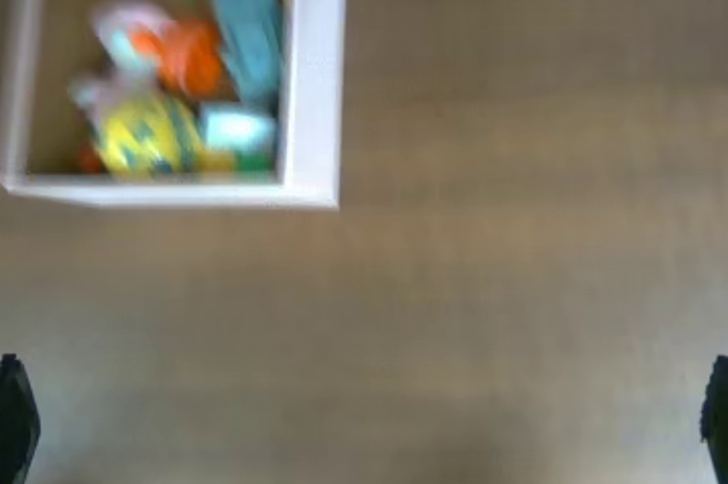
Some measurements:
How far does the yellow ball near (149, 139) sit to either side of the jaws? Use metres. 0.127m to the left
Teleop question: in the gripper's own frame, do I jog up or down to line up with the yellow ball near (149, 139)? down
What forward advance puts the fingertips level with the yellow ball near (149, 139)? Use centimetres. about 29.7cm
